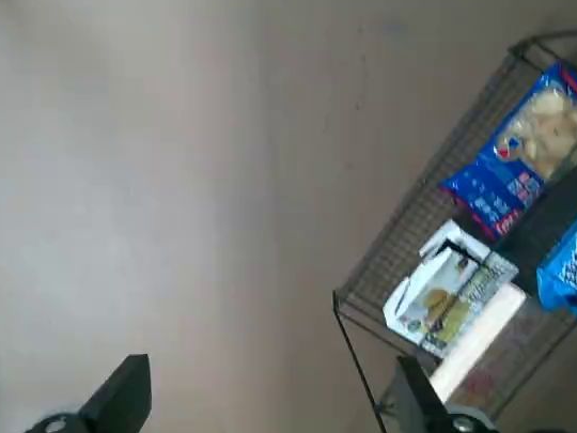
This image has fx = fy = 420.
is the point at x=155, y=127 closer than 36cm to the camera nope
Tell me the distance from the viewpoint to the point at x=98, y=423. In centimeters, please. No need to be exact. Maybe 11cm.
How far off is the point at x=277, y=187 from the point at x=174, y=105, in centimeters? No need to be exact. Approximately 18cm.
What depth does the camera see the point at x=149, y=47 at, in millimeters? 555mm.
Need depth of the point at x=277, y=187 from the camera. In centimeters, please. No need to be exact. The point at x=277, y=187 sits about 57cm away.
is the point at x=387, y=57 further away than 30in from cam nope
